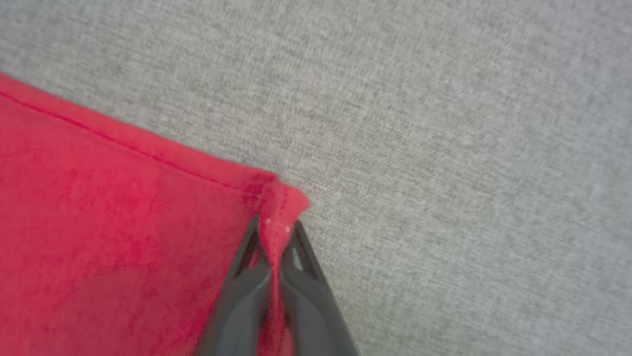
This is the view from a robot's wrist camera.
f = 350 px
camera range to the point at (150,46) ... 96 mm.
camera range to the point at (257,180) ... 99 mm.
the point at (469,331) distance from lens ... 113 mm.
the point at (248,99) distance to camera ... 101 mm.
